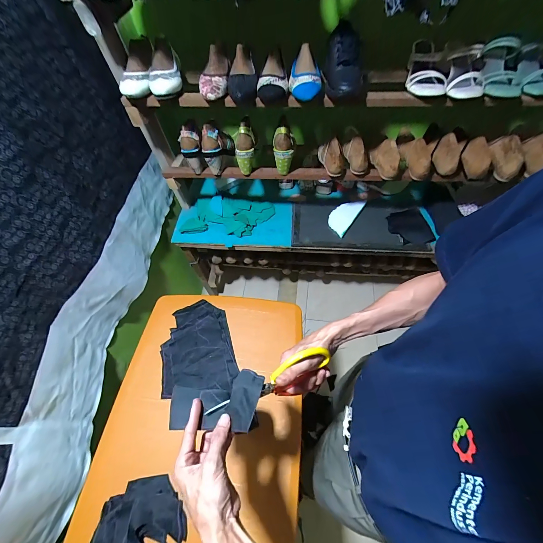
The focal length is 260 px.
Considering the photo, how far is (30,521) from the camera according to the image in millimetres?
539

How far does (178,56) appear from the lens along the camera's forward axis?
801 mm

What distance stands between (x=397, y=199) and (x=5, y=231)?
132.6 cm

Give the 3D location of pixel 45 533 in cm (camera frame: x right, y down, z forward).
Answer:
(-52.4, 60.9, 59.3)

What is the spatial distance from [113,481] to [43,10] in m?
1.083

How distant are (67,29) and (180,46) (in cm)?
27.3

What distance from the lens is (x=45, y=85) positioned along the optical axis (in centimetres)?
58.7

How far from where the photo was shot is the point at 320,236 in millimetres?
1072

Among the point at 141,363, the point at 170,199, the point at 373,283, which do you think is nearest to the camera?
the point at 141,363

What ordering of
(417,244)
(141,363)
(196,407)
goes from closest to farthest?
(196,407), (141,363), (417,244)

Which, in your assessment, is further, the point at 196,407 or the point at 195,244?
the point at 195,244

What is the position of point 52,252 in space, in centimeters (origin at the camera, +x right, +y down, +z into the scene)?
(-52.6, -4.6, 61.4)

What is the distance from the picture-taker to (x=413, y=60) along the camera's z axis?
0.726m

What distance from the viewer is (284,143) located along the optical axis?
80.1 centimetres

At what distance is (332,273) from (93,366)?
46.15 inches

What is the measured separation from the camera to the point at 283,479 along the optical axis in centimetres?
56.5

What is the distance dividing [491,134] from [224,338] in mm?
1294

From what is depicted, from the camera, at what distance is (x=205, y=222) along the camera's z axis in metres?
1.121

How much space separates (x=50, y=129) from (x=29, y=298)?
397 millimetres

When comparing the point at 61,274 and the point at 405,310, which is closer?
the point at 405,310

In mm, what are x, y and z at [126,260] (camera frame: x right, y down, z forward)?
(-496, -37, 877)

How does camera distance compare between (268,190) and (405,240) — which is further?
(268,190)

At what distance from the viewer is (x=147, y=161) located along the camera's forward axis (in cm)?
99.2
